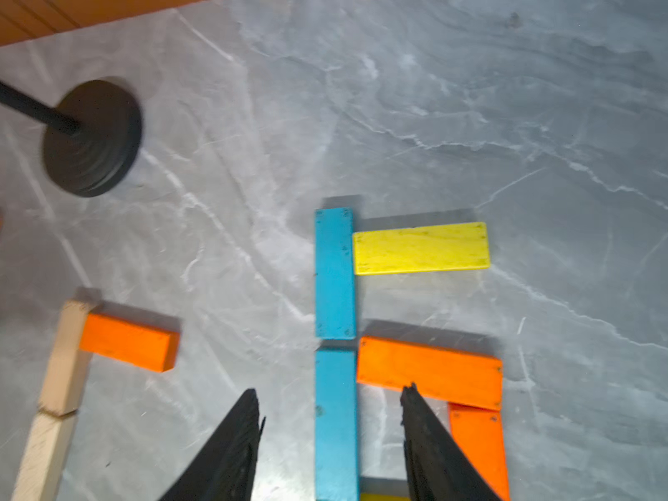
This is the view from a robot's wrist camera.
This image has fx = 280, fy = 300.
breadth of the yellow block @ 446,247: 2.9 centimeters
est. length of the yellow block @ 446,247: 9.0 centimeters
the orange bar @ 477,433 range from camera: 17.4 centimeters
